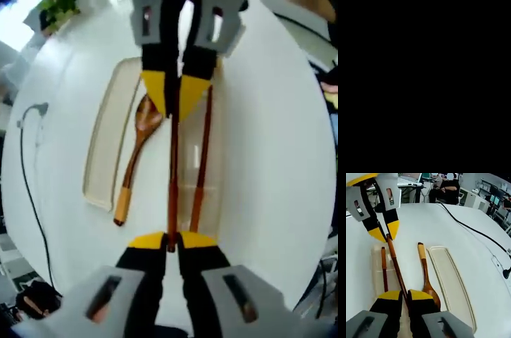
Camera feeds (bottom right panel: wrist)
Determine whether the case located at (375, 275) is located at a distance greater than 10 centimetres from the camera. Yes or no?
Yes
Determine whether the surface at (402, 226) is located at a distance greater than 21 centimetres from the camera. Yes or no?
Yes
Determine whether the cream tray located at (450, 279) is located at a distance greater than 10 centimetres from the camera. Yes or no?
Yes
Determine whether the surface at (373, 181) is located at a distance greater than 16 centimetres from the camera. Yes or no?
No
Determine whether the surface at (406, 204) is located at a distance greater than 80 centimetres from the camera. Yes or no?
No
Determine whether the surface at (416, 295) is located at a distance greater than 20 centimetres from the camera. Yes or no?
No
